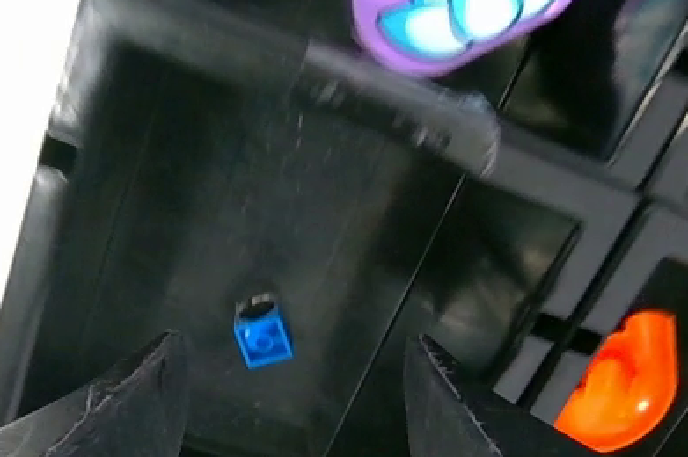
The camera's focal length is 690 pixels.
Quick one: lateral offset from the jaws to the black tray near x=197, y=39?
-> Left 17 millimetres.
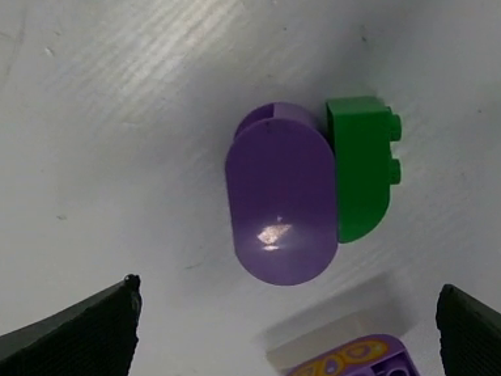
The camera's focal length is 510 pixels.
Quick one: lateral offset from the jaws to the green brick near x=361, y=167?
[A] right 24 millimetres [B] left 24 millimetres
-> A
